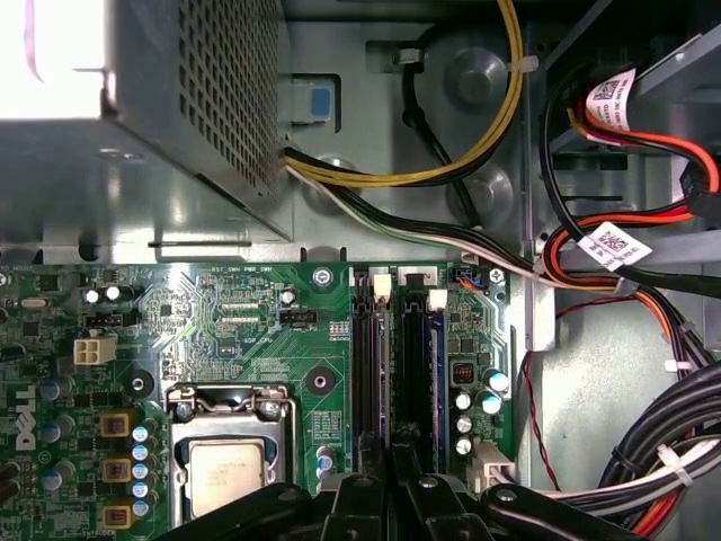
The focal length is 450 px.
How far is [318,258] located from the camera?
193mm

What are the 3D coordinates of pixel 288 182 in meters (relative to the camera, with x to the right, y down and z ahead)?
(-0.030, -0.038, 0.184)

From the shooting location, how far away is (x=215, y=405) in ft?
0.59

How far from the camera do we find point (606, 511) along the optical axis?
0.14 meters

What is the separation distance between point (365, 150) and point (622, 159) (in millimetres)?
114

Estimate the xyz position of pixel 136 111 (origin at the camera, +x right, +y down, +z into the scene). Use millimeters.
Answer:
(-25, -19, 50)

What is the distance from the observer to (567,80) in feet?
0.47

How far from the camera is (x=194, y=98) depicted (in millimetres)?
71

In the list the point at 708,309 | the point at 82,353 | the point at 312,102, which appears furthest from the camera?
the point at 312,102

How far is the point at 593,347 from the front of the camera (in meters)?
0.20

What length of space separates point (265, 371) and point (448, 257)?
9.1 cm

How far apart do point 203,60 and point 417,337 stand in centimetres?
12.9

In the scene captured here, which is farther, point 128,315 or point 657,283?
point 128,315

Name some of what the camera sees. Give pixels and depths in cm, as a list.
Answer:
- processor socket (227, 462): 17.8 cm
- metal power supply (148, 113): 5.3 cm

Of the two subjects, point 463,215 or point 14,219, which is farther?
point 463,215

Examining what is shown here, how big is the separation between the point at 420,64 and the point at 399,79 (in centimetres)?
1.1

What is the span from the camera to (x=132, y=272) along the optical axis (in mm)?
184

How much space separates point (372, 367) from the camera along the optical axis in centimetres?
16.8
